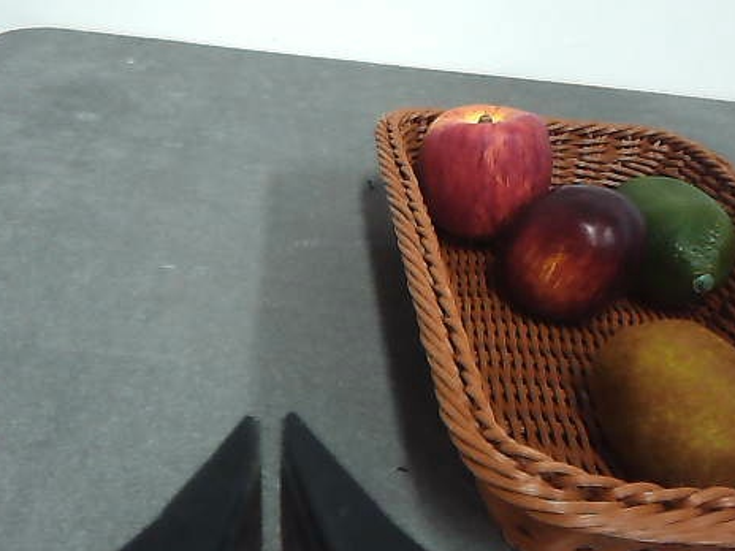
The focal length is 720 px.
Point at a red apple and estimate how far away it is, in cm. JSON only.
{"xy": [487, 152], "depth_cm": 36.2}
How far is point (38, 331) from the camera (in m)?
0.324
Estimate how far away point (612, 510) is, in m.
0.193
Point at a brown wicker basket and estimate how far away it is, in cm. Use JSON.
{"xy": [507, 369], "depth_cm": 31.6}
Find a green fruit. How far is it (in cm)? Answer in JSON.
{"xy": [691, 231], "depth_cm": 33.9}
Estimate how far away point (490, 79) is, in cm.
70.3
